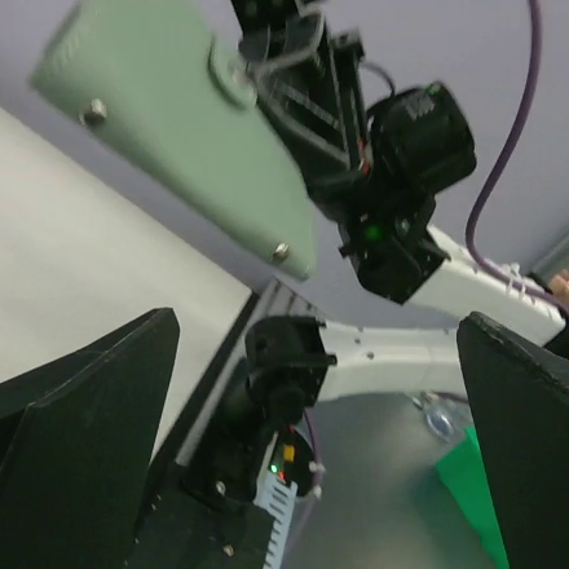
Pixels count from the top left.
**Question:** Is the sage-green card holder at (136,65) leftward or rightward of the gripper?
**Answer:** left

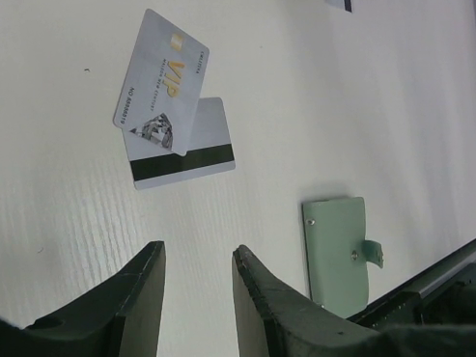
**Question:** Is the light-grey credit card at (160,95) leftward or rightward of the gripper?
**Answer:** left

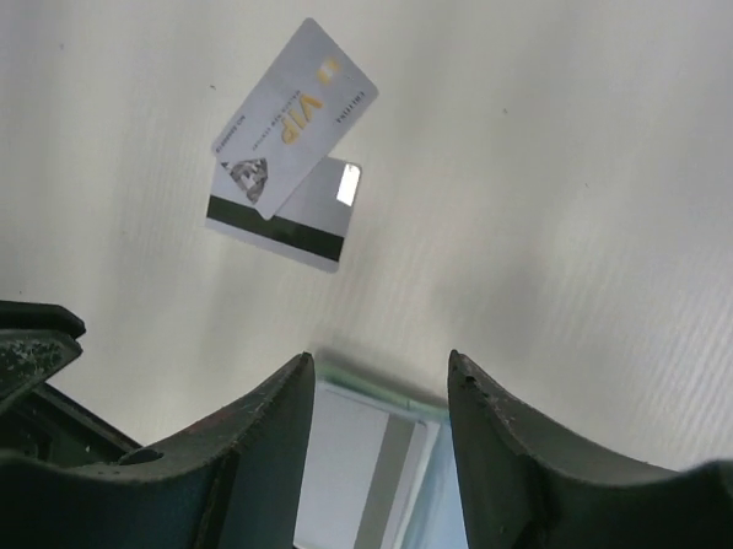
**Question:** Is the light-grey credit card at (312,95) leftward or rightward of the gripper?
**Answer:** left

